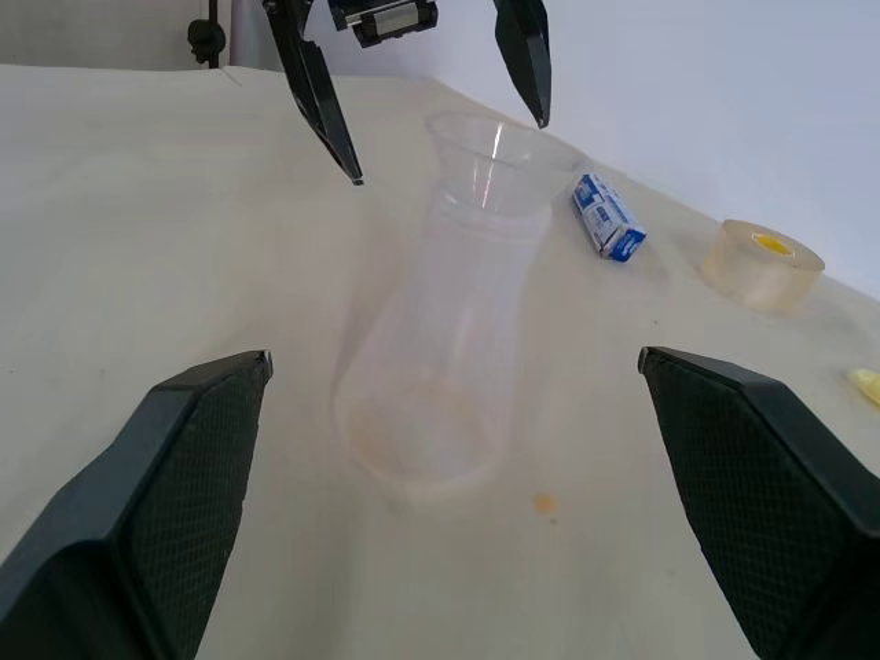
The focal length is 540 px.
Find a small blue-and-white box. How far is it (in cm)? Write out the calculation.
Pixel: (615, 230)
Endpoints: (588, 230), (623, 205)
Size in pixels = √((623 − 588)² + (230 − 205)²) = 43 px
Actual size ≈ 3.8 cm
Depth = focal length × actual size / size in pixels = 540 × 3.8 / 43 = 47.7 cm
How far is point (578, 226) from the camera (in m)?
0.555
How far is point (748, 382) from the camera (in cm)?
7.4
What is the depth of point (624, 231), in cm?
48.1
